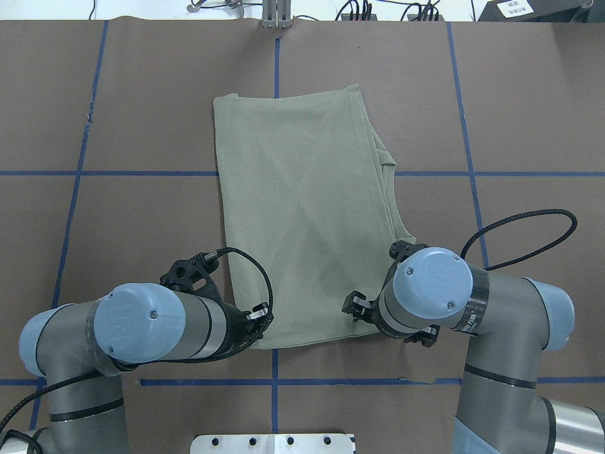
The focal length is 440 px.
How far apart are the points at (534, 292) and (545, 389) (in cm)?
38.2
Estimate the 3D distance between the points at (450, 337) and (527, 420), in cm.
32.5
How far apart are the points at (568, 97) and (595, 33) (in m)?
0.20
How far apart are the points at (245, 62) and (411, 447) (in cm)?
83.7
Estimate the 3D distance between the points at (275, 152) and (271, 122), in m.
0.08
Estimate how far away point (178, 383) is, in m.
0.76
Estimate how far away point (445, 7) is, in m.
1.20
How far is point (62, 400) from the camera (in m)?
0.45
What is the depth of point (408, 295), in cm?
48.3
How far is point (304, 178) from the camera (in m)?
0.89
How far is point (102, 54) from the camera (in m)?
0.99
